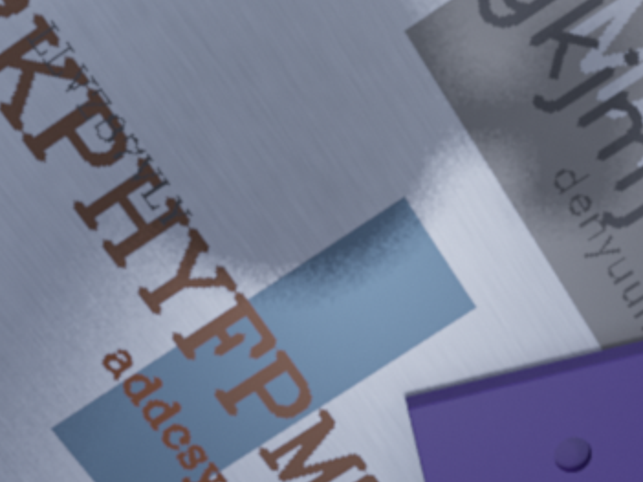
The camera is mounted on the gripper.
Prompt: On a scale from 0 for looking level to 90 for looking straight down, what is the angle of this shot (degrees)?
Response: 79

